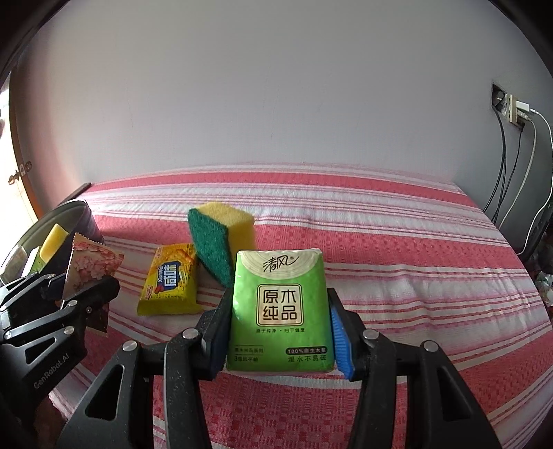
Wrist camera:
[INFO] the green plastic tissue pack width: 4.6 cm
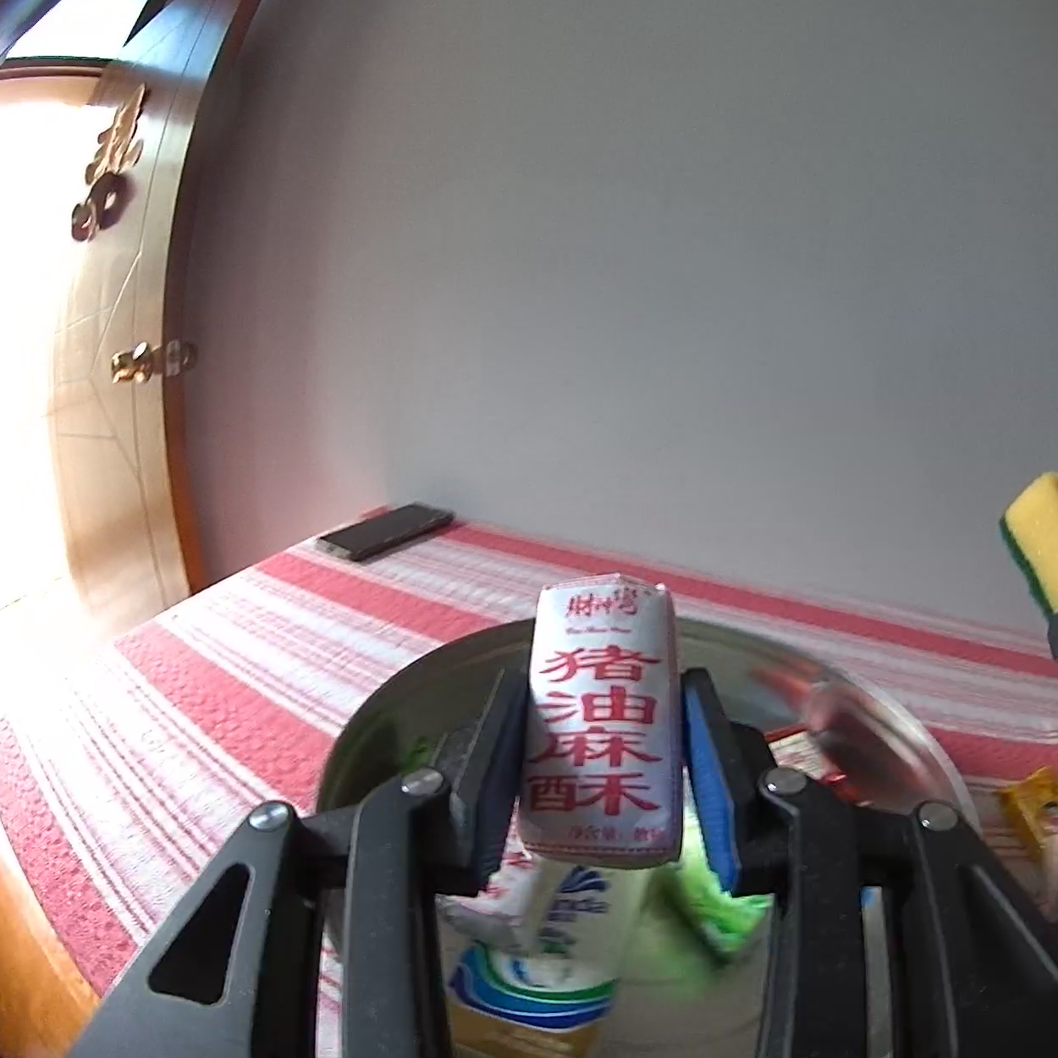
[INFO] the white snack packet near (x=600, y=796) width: 3.3 cm
